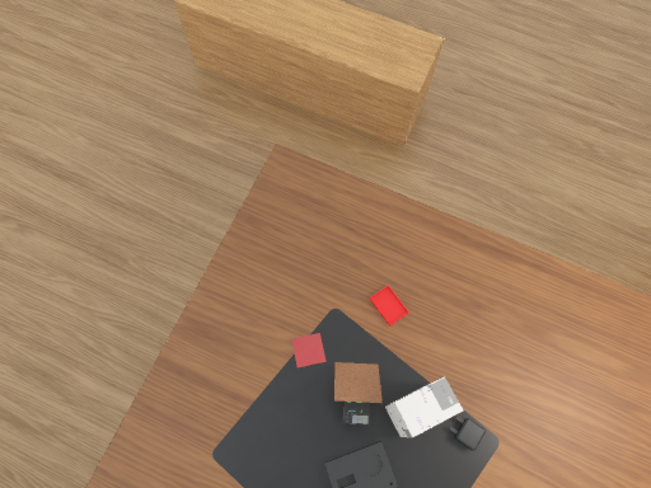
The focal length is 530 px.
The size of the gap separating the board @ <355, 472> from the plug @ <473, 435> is 12.2 cm.
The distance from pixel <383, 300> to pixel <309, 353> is 17.8 cm.
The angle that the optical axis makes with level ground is 70°.
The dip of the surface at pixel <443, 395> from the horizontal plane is 0°.
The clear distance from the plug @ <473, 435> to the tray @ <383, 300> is 20.0 cm.
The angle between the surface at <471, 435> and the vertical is 90°.
